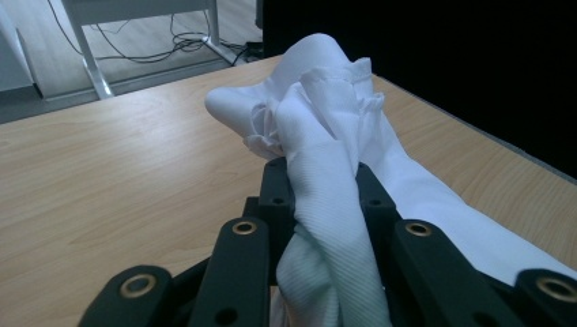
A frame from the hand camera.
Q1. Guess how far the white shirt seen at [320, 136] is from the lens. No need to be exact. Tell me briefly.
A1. The camera is 9 cm from the white shirt seen at [320, 136].

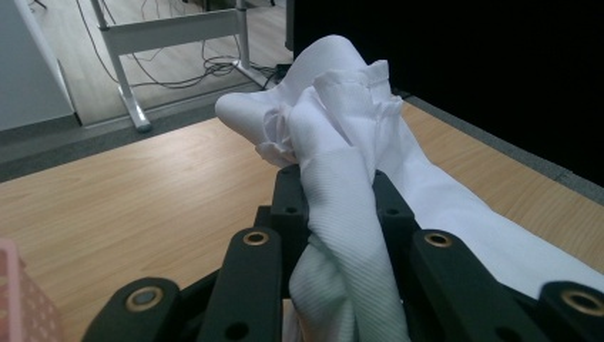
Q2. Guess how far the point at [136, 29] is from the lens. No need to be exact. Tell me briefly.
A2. The camera is 160 cm from the point at [136, 29].

